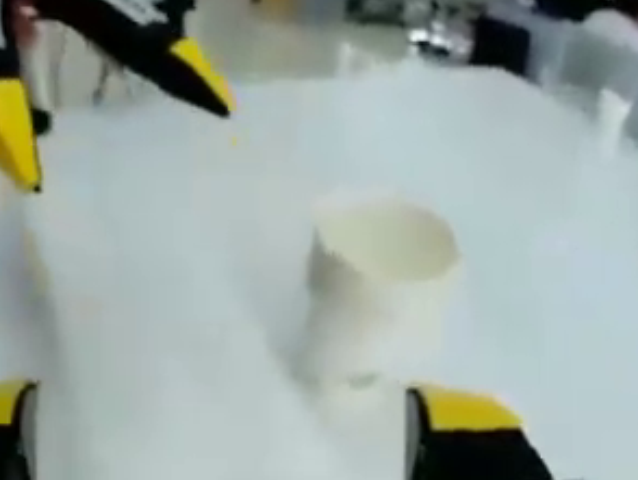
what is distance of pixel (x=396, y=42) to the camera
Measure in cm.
I'd say 472.7 centimeters.

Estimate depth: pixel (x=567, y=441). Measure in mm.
Approximately 256 millimeters.

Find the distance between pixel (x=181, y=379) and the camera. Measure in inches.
Roughly 10.1 inches from the viewpoint.

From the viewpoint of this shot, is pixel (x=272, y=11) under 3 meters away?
no

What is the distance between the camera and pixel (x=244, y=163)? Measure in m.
Looks like 0.476 meters.

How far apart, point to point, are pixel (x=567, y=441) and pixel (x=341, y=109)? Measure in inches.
They're about 20.7 inches apart.

